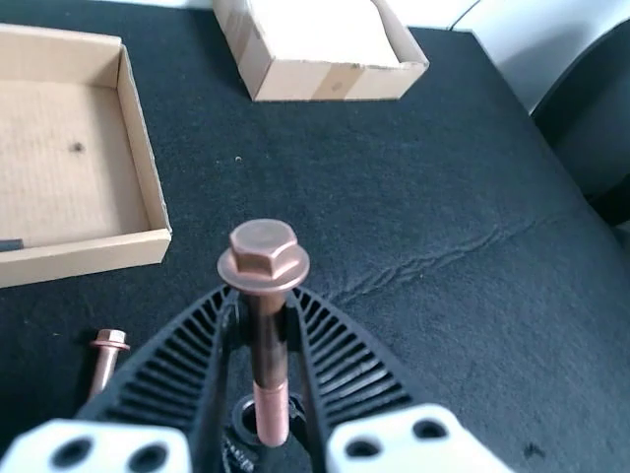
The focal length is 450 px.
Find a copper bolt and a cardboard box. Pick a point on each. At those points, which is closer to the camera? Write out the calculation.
Copper bolt: at (266, 263), depth ≈ 10.2 cm
Cardboard box: at (82, 201), depth ≈ 27.4 cm
Compare the depths: 10.2 < 27.4
Closer: copper bolt
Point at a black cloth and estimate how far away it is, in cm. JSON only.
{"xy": [445, 227], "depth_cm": 42.3}
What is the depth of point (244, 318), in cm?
11.7
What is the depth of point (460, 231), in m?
0.429
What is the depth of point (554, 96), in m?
0.797
